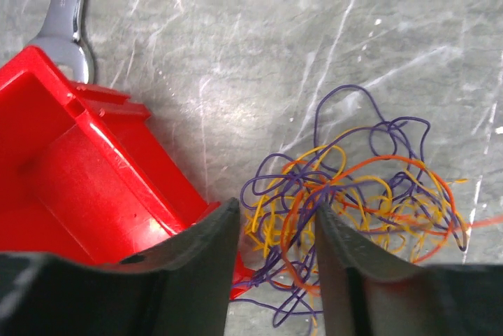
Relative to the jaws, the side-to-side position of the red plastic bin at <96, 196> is 0.141 m left.
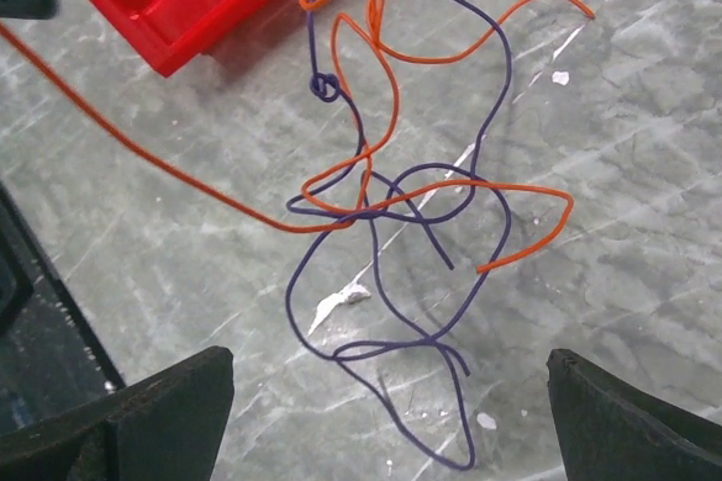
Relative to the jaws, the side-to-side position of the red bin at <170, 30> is 0.109 m left.
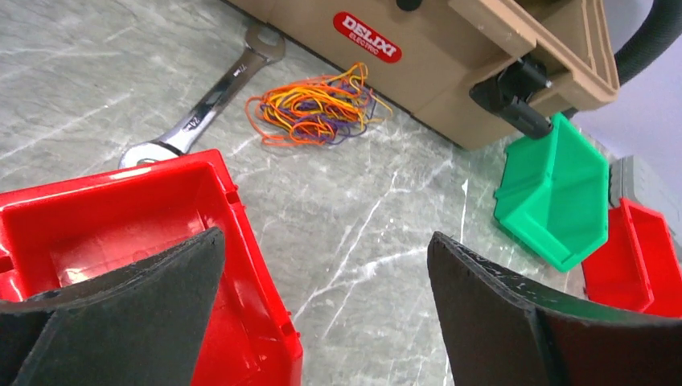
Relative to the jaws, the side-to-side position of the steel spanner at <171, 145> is 0.134 m left.
